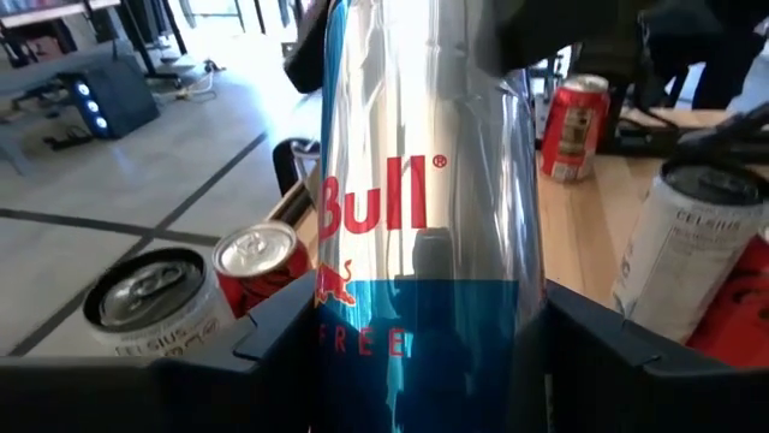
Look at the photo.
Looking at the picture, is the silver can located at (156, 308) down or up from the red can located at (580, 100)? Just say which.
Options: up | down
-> down
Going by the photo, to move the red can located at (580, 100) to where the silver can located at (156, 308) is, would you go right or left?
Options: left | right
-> left
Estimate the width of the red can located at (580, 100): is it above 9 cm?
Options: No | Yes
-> No
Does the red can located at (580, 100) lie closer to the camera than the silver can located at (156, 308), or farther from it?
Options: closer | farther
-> farther
